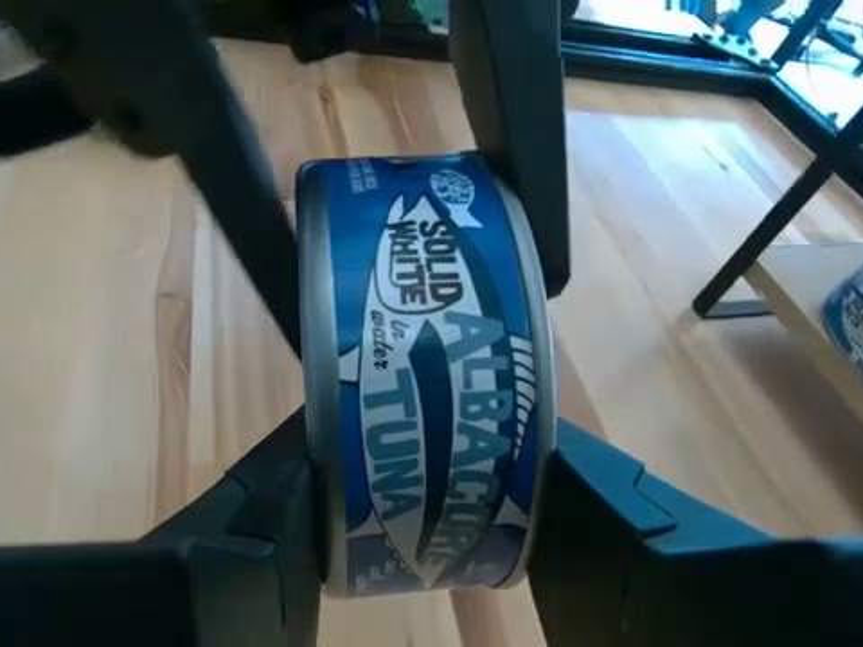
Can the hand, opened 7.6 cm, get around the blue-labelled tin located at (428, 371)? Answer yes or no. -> Yes
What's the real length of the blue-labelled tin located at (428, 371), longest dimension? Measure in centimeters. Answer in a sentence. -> From one end to the other, the blue-labelled tin located at (428, 371) is roughly 6.6 cm.
